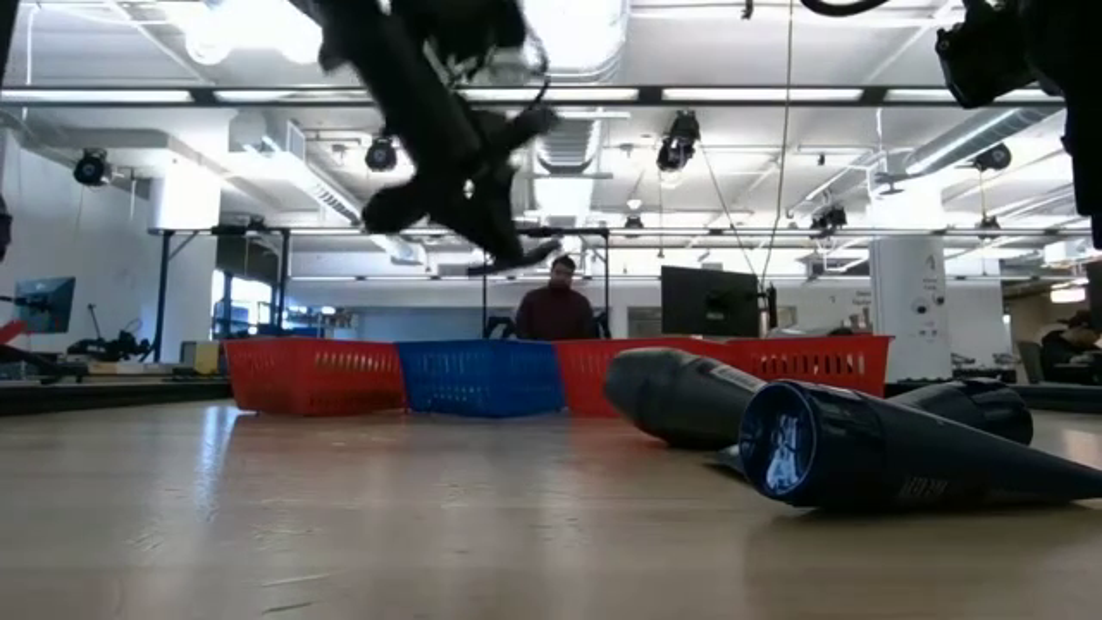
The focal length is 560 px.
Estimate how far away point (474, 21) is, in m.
0.417
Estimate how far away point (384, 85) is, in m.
0.408
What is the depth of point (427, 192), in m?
0.441
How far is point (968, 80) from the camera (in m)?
0.326
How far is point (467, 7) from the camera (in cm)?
41.2
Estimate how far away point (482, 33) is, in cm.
42.6
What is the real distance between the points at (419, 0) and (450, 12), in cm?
2.8
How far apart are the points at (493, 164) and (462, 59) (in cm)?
9.2
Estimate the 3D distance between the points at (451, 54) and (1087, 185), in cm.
40.4
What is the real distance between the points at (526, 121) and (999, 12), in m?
0.265
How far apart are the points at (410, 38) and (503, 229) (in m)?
0.153
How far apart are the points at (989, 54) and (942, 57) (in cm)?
2.2
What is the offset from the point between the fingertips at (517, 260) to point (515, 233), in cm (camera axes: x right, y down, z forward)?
-0.1, -2.2, -0.9
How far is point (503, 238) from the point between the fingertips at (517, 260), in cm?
2.8
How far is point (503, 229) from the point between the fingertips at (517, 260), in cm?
3.4
